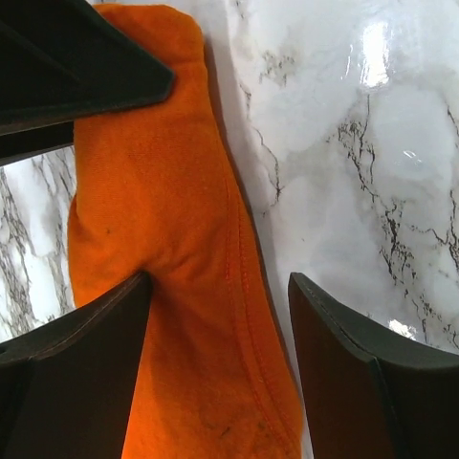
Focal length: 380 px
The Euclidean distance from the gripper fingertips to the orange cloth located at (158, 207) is four centimetres.
